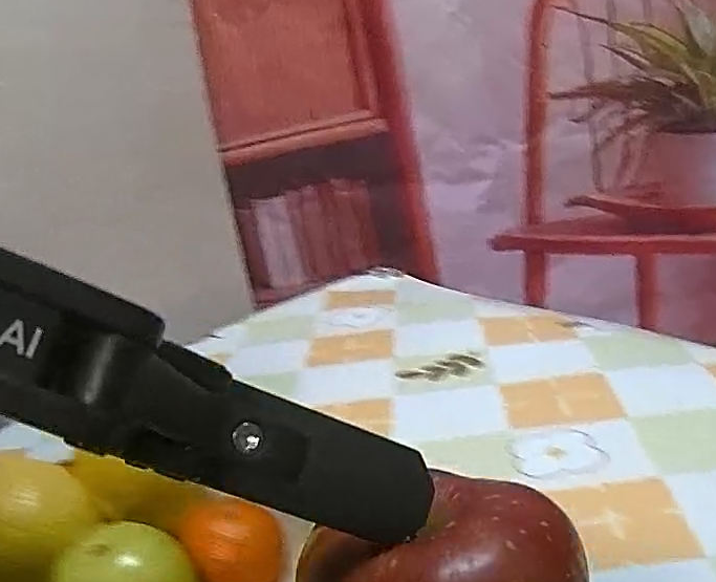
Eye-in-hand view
Measured from the camera, pixel x=478, y=363 is 42.7 cm away.
The distance from the camera to pixel x=239, y=56 is 79.5 cm.
The distance between the lens and pixel x=334, y=410 is 39.8 cm.
In camera coordinates, pixel x=248, y=345 has a depth of 52.6 cm.
The vector from pixel x=478, y=363 to pixel x=248, y=345 has a length of 17.1 cm.
Between pixel x=540, y=130 and pixel x=200, y=336, the one lying at greater depth is pixel x=200, y=336.
From the lens, pixel x=117, y=79 is about 112.6 cm away.
